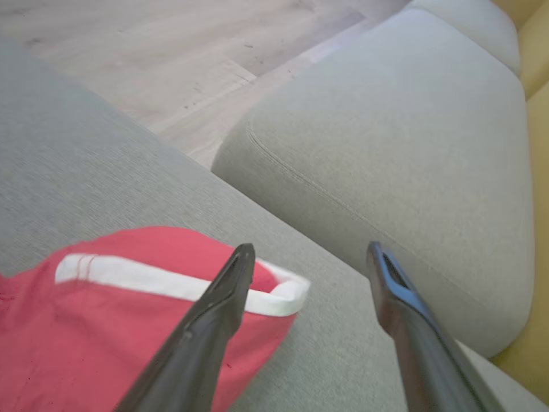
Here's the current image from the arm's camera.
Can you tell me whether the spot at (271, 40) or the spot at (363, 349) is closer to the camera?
The spot at (363, 349).
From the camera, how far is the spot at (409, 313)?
Approximately 7.0 centimetres.
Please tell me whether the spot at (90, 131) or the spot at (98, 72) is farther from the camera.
The spot at (98, 72).
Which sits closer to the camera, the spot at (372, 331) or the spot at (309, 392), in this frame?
The spot at (309, 392).
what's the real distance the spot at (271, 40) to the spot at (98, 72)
Approximately 75.3 centimetres.
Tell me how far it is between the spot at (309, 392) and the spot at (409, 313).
Approximately 17.4 centimetres.
